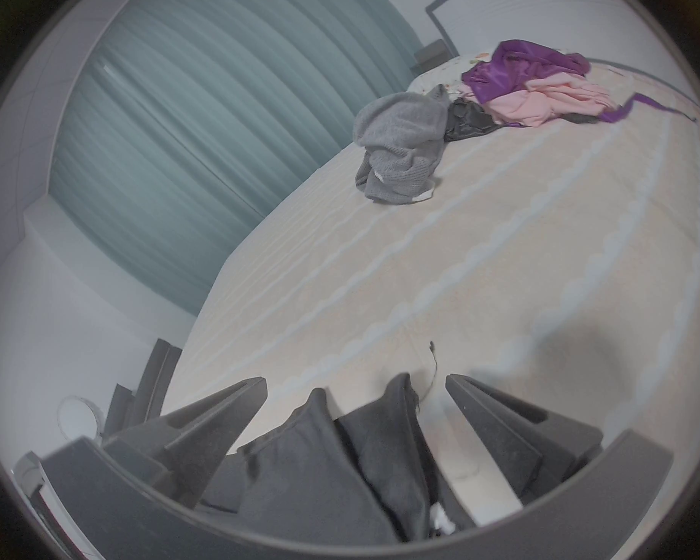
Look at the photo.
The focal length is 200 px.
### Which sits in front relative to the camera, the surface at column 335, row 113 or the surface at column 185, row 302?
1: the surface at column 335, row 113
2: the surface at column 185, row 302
1

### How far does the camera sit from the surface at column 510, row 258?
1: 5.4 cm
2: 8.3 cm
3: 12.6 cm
3

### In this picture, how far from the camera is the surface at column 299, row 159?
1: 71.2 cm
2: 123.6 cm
2

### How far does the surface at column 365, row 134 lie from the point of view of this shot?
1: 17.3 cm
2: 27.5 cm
2

